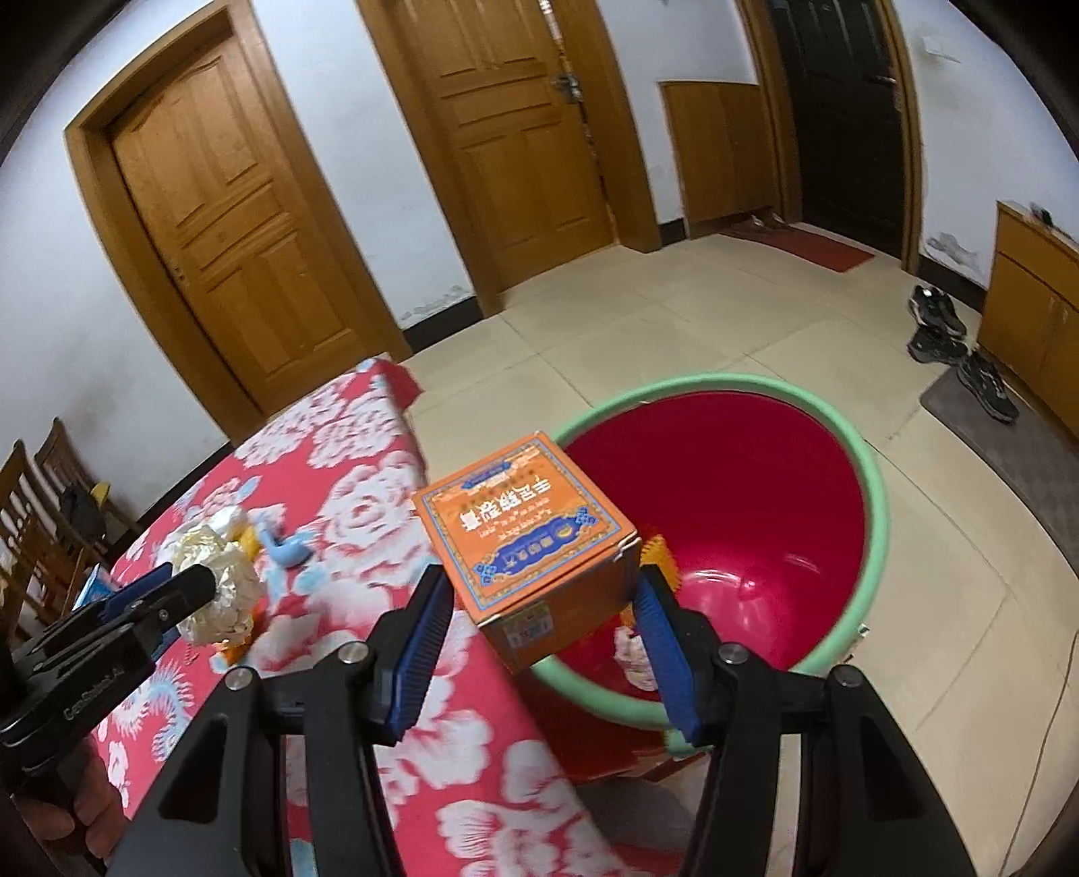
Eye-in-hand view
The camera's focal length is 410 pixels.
the orange box at pixel 541,558 width, estimated - 4.3 cm.
range to the orange box at pixel 541,558 - 9.4 cm.
